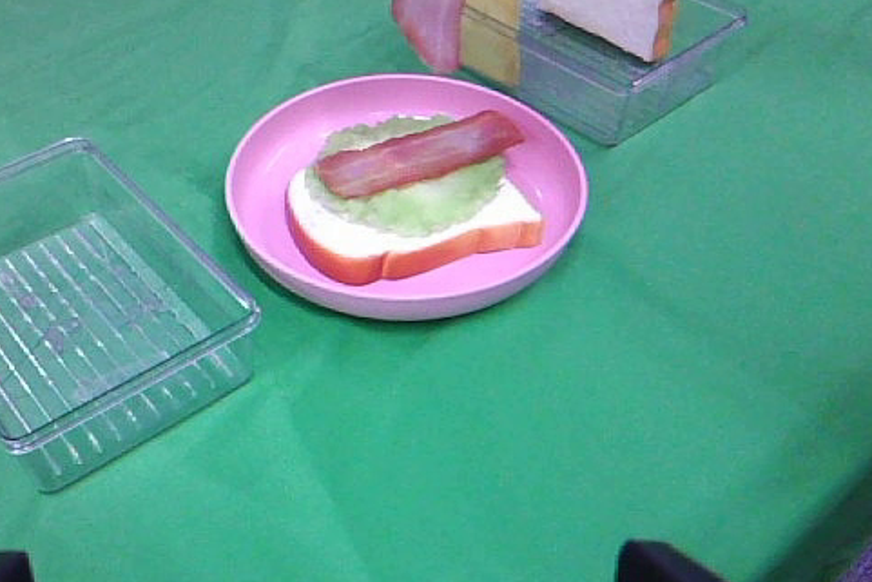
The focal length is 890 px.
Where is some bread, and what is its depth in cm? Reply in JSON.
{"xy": [628, 13], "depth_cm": 64.0}
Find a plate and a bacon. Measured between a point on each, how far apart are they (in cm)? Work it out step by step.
Plate: at (285, 140), depth ≈ 57.5 cm
Bacon: at (426, 155), depth ≈ 54.1 cm
Offset in the image plane ≈ 8.8 cm
Depth offset = 57.5 − 54.1 = 3.4 cm
Straight-line distance = √(offset in the image plane² + depth offset²) = √(8.8² + 3.4²) = 9.4 cm
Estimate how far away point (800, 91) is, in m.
0.624
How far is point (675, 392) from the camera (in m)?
0.455
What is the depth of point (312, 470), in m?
0.429
